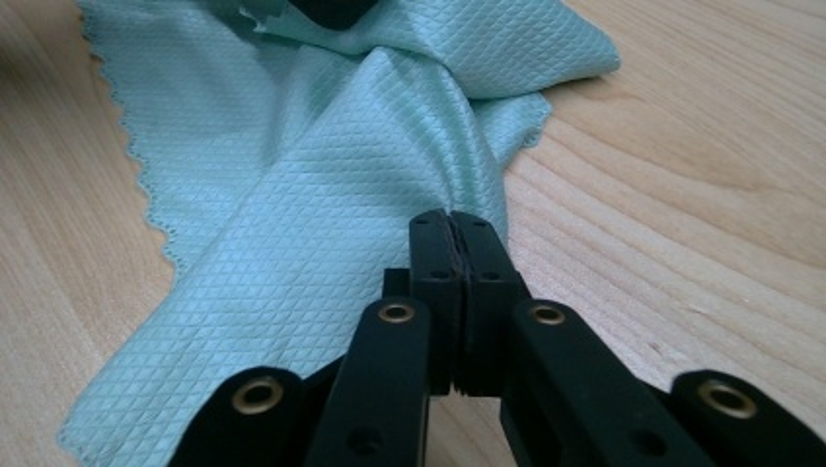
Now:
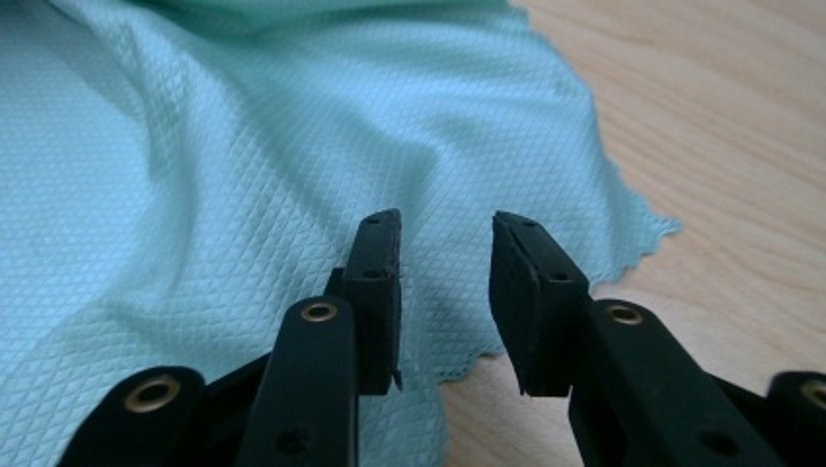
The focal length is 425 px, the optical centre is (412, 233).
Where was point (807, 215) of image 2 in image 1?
out of view
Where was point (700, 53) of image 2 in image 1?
out of view
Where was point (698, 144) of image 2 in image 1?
out of view
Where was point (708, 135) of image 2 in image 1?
out of view
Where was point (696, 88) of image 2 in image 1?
out of view
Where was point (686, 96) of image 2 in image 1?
out of view
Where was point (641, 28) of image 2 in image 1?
out of view
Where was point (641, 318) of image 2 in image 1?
on the gripper
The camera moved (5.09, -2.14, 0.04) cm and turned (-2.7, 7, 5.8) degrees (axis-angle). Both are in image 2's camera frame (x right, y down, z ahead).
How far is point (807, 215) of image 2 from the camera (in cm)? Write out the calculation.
Same point in image 1: out of view, so can't triangulate
Estimated depth ~ 14.6 cm
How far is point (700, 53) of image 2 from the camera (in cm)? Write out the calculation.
Same point in image 1: out of view, so can't triangulate
Estimated depth ~ 17.6 cm
